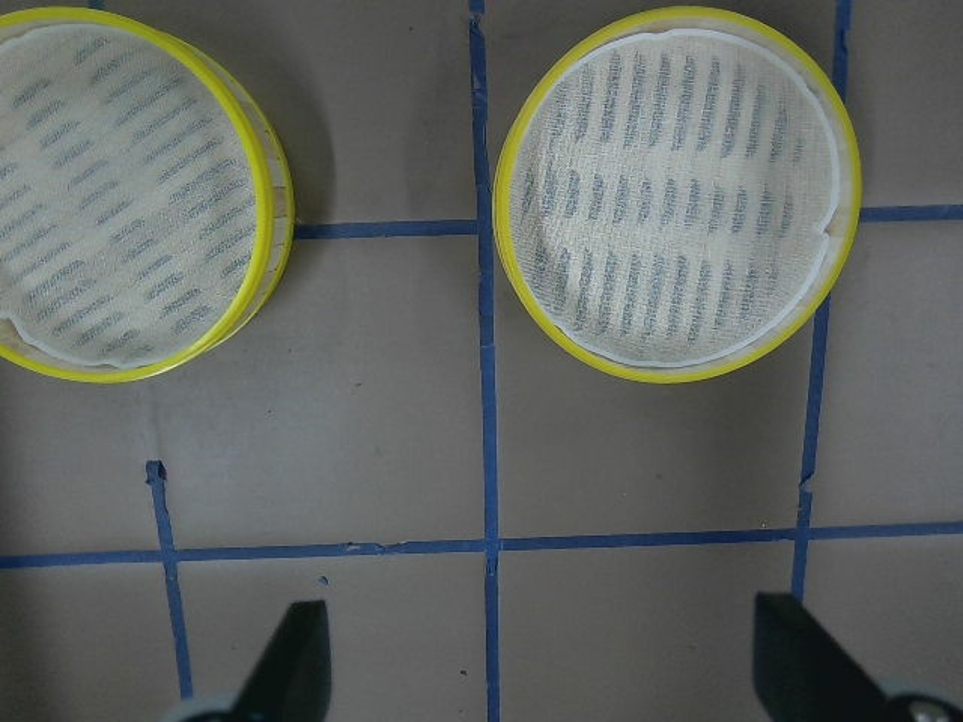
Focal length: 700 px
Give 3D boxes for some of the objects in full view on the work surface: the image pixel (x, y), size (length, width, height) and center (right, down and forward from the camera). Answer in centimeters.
1. yellow round container: [677, 196]; [22.2, 21.9, 4.8]; [12.1, -10.3, 45.1] cm

